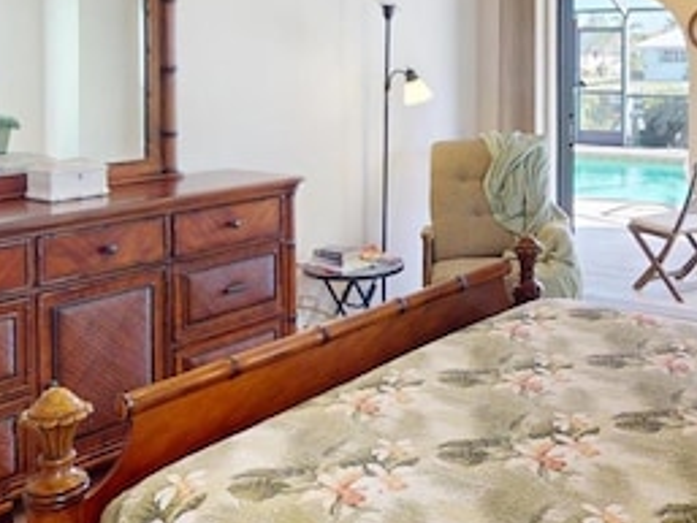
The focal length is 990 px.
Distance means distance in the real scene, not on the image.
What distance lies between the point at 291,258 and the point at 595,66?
5142mm

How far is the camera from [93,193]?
12.1 ft

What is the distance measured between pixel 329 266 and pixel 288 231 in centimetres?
44

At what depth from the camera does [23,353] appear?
3.28 m

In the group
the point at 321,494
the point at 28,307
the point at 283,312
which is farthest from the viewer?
the point at 283,312

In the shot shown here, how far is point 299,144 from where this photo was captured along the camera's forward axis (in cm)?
468

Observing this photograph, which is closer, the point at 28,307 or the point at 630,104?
the point at 28,307

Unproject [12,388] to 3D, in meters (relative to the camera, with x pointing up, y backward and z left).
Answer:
(-0.37, -3.27, 0.98)

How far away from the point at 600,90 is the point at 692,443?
704 centimetres

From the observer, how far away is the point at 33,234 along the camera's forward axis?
10.7ft

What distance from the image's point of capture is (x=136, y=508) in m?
1.75

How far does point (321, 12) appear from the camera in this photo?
4.68m

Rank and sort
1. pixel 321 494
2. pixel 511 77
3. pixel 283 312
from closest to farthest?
pixel 321 494 < pixel 283 312 < pixel 511 77

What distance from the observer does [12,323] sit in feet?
10.6

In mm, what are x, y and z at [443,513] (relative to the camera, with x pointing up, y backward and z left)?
(-380, -1555, -150)

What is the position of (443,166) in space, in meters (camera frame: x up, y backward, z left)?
(0.46, -4.76, -0.46)

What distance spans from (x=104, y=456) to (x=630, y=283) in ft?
12.3

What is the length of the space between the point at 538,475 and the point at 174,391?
27.1 inches

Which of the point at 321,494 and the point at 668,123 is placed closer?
the point at 321,494

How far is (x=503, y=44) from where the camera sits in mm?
5467

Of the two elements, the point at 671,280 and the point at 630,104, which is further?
the point at 630,104

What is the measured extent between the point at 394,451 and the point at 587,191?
287 inches

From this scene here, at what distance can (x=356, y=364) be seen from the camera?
2421mm
